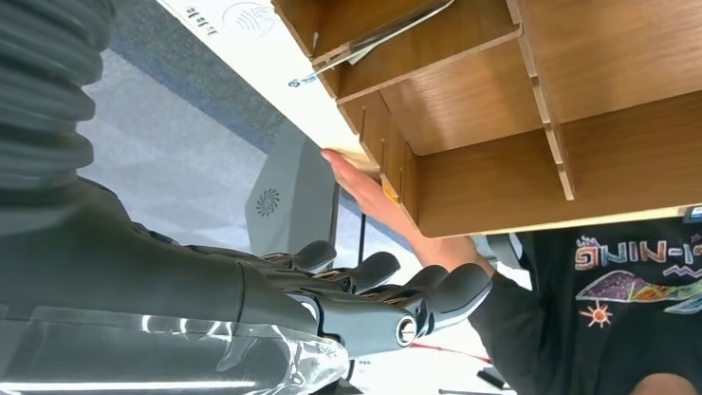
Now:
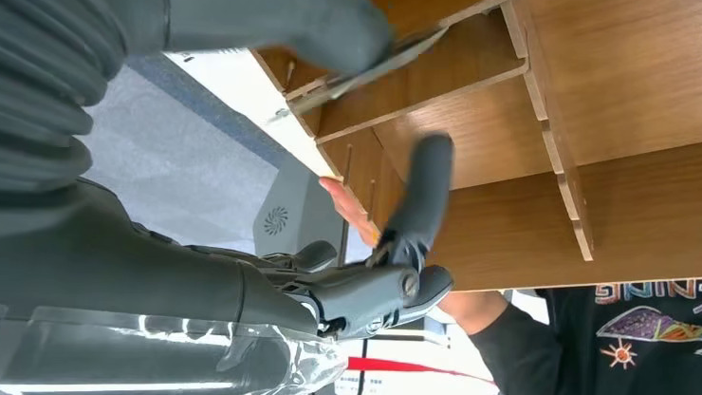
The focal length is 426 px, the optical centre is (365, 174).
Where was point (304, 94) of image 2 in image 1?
[327, 60]
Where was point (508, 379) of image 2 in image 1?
[495, 341]
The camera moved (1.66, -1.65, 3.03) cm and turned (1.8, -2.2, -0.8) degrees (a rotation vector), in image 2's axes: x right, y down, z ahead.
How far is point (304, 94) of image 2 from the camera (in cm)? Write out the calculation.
Same point in image 1: (327, 60)
Lens distortion: small
Corrected for the turn = (327, 60) rotated by (-1.8, 2.2, 0.8) degrees = (345, 74)
Parallax in x = 345 - 304 = 41 px
Pixels from centre = 345 - 365 = -20 px
Depth = (focal length * move right - pixels from centre * move ahead) / parallax = (426 * 1.66 - (-20) * 3.03) / 41 = (707.16 - (-60.6)) / 41 = 767.76 / 41 = 18.7 cm
